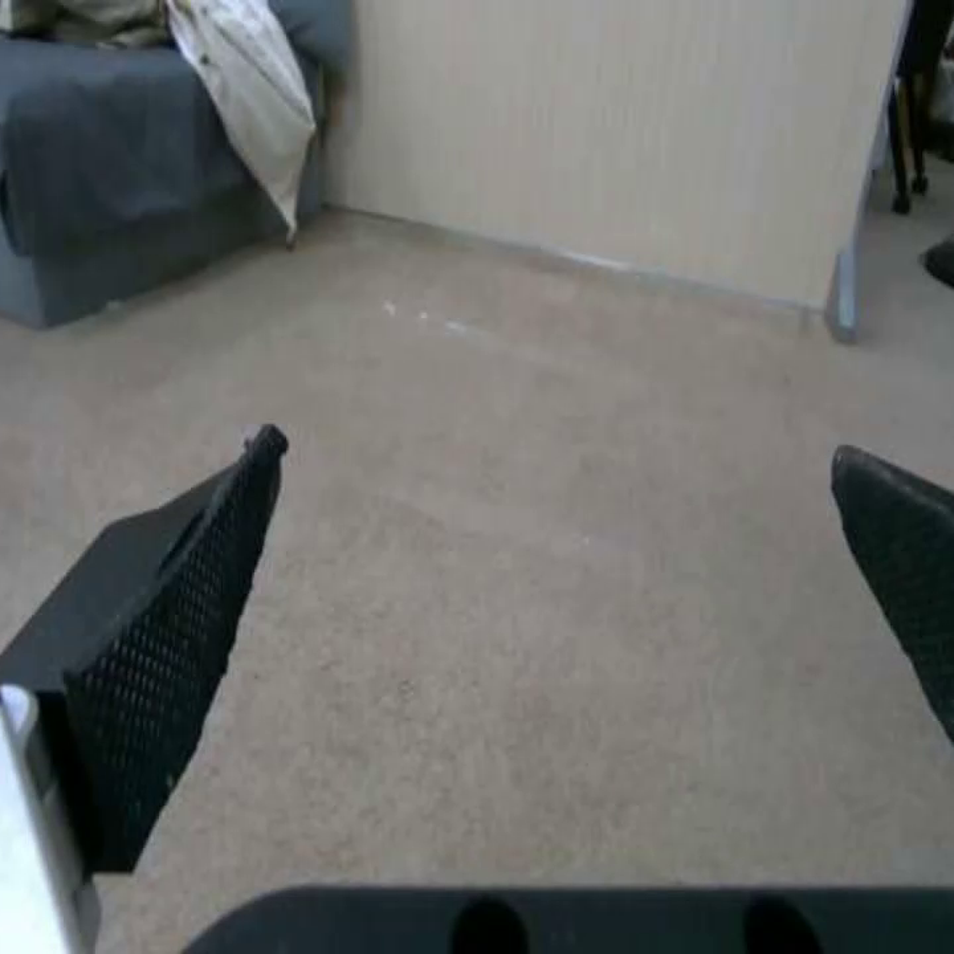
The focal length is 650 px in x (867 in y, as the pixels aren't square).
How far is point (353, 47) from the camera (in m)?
1.397
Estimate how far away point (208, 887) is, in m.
0.385
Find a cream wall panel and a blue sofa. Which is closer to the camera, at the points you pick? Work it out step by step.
Cream wall panel: at (616, 119), depth: about 127.0 cm
Blue sofa: at (32, 158), depth: about 85.9 cm
Depths: 85.9 < 127.0
Closer to the camera: blue sofa
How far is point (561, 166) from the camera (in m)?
1.337
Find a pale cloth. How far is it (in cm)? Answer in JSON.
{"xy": [249, 85], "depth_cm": 114.0}
